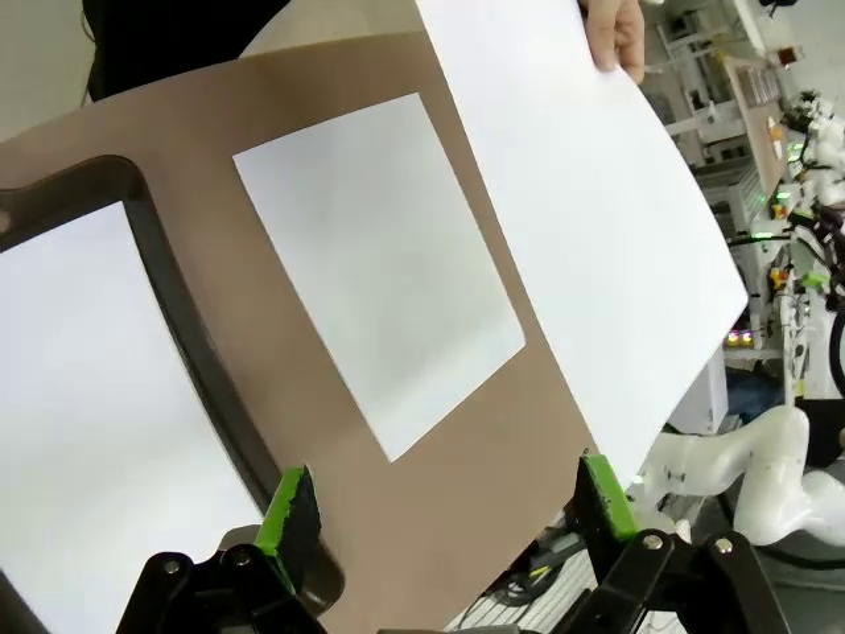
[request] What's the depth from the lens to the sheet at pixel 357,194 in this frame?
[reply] 40.9 cm
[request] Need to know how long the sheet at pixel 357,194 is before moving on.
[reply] 29.9 cm
